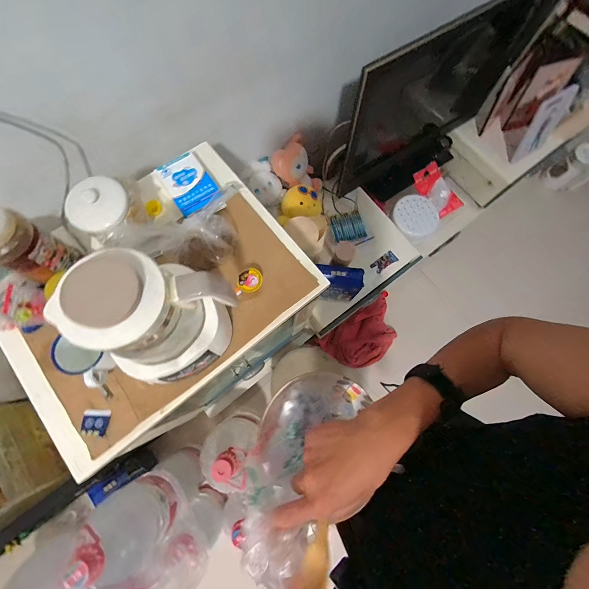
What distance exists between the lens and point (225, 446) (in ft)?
3.017

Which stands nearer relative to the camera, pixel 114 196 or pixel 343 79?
pixel 114 196

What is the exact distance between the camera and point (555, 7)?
1137 millimetres

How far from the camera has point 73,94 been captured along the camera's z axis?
541 mm

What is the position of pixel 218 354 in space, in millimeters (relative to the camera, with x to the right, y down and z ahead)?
(-127, 101, 474)

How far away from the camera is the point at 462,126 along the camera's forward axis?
4.217ft

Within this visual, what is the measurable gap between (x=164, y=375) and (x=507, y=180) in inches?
58.41

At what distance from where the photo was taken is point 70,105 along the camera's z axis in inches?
21.40

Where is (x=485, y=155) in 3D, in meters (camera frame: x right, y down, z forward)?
(0.840, -0.610, 1.234)

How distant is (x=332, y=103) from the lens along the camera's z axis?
1031mm

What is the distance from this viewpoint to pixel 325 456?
0.914 ft

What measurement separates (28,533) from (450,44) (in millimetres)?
2474

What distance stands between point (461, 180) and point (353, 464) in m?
1.471

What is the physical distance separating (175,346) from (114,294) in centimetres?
14.7

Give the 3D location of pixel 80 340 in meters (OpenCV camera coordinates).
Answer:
(-0.216, 0.046, 0.284)

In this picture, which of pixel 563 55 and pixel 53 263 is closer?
pixel 53 263

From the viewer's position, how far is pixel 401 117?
1.178 meters

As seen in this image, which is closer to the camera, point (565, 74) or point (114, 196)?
point (114, 196)

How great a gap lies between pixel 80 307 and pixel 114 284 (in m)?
0.037

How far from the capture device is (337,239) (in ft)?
3.444

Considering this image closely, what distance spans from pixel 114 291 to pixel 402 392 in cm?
31.8

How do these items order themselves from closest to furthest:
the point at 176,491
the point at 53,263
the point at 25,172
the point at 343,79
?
1. the point at 53,263
2. the point at 25,172
3. the point at 176,491
4. the point at 343,79

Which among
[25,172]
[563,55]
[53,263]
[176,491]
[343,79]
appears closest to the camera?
[53,263]
